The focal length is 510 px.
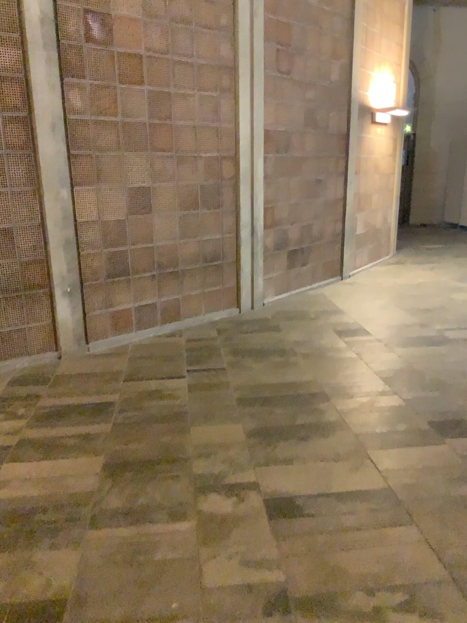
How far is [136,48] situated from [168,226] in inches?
56.4

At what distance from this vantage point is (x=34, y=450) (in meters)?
2.75

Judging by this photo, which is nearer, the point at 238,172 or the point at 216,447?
the point at 216,447

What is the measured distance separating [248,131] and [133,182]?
4.51ft

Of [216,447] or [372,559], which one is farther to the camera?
[216,447]

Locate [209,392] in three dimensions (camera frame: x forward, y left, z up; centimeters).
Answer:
(343, 16, -58)

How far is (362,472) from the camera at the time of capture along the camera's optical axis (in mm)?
2504

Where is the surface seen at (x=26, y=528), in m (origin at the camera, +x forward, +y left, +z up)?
(2.15, 0.86, -0.94)

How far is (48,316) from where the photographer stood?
4008 mm

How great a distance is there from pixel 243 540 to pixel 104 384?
5.96 ft

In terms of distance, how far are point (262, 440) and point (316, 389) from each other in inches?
30.2

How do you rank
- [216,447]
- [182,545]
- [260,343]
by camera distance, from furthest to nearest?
[260,343] → [216,447] → [182,545]

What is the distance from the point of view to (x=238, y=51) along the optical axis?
15.5ft

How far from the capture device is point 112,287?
14.1 feet

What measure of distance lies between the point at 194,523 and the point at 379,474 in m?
0.93

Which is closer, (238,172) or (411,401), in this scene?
(411,401)

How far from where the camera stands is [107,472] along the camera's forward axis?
2.53 metres

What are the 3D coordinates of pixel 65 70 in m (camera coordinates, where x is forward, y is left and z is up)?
(3.73, 1.21, 1.70)

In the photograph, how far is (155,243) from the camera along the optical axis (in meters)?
4.53

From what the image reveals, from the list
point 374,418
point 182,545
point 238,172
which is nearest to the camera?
point 182,545

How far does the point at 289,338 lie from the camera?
4453 mm

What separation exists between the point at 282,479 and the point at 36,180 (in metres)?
2.72

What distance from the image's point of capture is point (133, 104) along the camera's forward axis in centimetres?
414
